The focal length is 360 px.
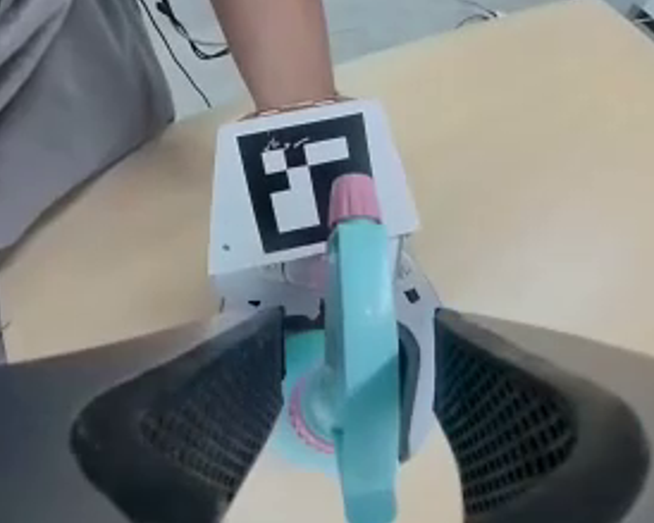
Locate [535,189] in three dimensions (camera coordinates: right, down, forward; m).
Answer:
(0.215, -0.063, 0.333)

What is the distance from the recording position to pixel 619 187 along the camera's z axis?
335 mm

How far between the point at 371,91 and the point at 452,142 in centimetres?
10.8

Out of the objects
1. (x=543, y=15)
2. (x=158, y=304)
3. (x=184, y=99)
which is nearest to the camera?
(x=158, y=304)

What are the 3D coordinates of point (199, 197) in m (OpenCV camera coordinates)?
(-0.113, -0.052, 0.311)

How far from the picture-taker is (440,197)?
331mm

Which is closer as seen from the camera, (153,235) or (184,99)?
(153,235)

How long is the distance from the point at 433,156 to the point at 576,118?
0.212 metres

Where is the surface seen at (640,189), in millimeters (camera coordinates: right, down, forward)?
(368, -57, 334)

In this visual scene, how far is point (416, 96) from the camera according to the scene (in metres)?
0.364

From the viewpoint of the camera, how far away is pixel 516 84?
14.66 inches

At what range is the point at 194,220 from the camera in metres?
0.306

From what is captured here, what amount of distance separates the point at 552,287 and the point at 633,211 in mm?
154

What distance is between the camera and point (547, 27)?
1.335ft

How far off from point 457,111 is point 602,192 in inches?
7.54

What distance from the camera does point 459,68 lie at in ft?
1.236

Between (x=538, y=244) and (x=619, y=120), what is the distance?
0.244 m

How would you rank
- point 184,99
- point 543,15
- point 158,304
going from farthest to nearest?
1. point 184,99
2. point 543,15
3. point 158,304

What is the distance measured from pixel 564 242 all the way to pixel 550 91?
0.208 meters

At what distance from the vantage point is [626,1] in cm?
133.5

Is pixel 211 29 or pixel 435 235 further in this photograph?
pixel 211 29

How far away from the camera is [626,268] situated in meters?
0.310

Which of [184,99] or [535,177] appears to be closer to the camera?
[535,177]
